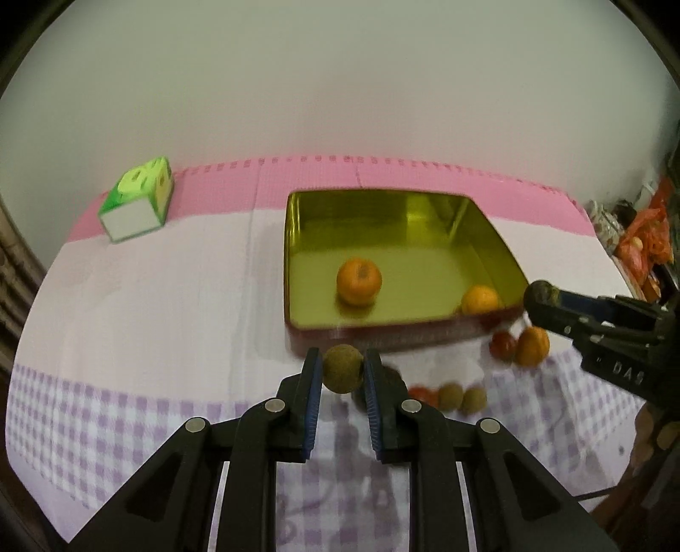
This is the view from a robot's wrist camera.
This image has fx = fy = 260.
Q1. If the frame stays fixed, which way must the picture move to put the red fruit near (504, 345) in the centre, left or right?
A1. Left.

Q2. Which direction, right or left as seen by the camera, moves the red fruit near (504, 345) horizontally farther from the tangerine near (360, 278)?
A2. Right.

